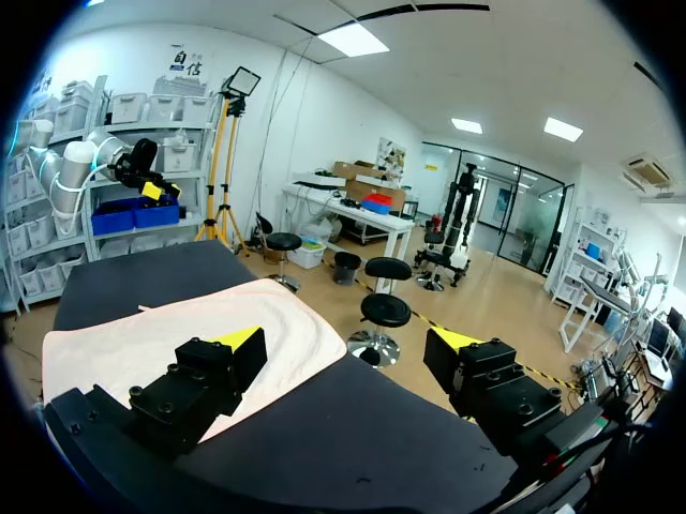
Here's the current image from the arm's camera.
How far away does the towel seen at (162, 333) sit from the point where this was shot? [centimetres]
33.3

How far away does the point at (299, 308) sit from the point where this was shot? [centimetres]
52.6

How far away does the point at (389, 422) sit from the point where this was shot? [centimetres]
28.8

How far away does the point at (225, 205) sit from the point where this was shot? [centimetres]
177.1

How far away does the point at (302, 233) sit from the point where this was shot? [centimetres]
283.3

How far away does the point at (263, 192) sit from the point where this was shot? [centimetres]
237.2

